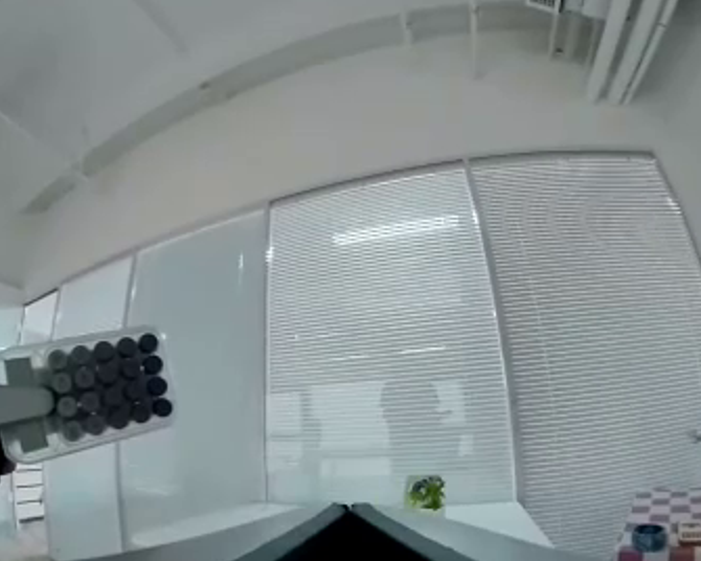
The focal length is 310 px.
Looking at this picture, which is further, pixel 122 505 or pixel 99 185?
pixel 99 185

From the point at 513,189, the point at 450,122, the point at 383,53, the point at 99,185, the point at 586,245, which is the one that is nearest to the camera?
the point at 586,245

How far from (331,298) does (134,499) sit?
153.6 cm

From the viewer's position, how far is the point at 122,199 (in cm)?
211.6

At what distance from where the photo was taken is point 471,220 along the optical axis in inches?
53.62

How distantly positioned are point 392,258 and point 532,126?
101.0 centimetres

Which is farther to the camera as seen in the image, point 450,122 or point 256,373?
point 450,122

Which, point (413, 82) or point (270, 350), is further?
point (413, 82)

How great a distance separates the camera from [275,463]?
116.8 cm

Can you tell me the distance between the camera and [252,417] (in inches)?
49.55

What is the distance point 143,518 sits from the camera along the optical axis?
1207 millimetres

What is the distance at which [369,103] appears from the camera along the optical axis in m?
1.744

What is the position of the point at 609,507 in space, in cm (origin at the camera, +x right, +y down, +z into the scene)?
(99.7, 80.9, 78.1)

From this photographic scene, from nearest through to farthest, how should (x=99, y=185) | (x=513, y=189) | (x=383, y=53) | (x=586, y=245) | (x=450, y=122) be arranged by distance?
(x=586, y=245) → (x=513, y=189) → (x=450, y=122) → (x=383, y=53) → (x=99, y=185)

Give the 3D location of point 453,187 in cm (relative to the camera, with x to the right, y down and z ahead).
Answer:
(47.2, -44.5, 144.9)

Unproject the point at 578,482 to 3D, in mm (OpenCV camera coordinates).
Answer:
(866, 718, 861)

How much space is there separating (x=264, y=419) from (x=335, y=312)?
0.562m

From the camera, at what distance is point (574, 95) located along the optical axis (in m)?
1.456

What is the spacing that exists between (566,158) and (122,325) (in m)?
2.578

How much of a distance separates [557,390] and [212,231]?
72.35 inches

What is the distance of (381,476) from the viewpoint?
105.5 centimetres

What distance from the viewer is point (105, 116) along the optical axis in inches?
72.10

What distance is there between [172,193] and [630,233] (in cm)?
253.0
